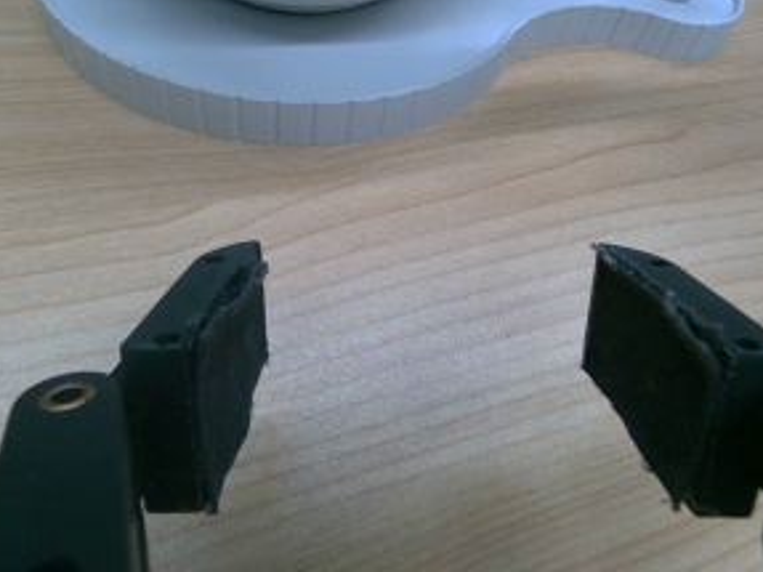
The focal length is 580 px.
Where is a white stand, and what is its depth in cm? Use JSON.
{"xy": [341, 65], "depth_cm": 17.0}
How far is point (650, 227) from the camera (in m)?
0.17
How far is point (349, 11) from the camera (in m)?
0.19
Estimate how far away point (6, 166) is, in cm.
15.0
